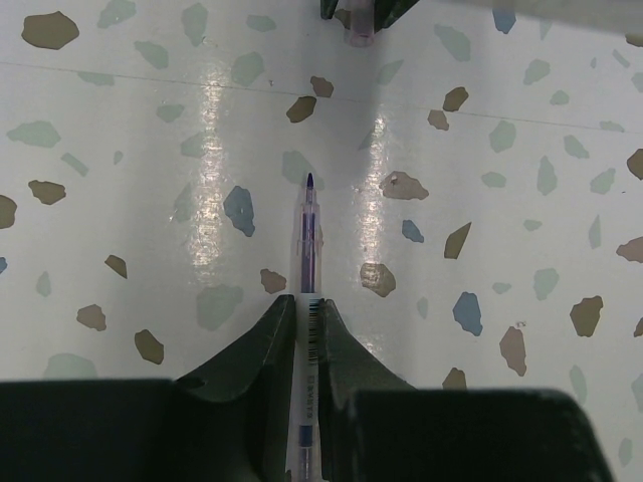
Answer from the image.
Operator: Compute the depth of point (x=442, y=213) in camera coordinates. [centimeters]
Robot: Point (x=442, y=213) sits about 16.6 cm away.
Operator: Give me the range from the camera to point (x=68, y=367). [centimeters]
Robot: Looks like 14.0 cm.
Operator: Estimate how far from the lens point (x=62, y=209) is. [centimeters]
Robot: About 14.2 cm from the camera.
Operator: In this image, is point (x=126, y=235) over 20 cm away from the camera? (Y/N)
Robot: N
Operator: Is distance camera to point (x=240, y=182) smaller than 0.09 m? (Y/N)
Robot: N
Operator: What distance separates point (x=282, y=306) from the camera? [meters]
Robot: Looks like 0.134 m.
